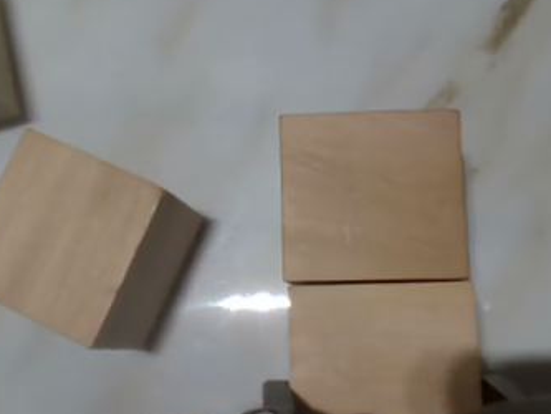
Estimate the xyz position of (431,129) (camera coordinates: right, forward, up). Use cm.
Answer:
(4.3, 20.7, 2.1)

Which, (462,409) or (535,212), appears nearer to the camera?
(462,409)

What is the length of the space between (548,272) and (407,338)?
0.238 feet

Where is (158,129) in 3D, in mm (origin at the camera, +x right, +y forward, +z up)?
(-42, 268, 28)

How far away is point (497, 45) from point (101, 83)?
0.461ft

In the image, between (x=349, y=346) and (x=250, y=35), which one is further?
(x=250, y=35)

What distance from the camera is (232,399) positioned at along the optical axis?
249 millimetres

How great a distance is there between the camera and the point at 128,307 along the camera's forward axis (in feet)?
0.730

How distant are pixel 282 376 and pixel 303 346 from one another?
5.2 centimetres

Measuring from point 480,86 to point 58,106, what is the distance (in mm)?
150

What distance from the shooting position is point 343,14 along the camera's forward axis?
26.8 cm

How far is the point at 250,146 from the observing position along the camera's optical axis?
0.865 ft

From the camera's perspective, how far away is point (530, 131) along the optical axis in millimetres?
254

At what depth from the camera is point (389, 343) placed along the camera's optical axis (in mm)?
199

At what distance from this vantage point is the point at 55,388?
25.6 centimetres

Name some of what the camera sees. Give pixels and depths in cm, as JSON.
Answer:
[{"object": "block", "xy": [386, 356], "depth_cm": 19.8}]

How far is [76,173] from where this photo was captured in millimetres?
217
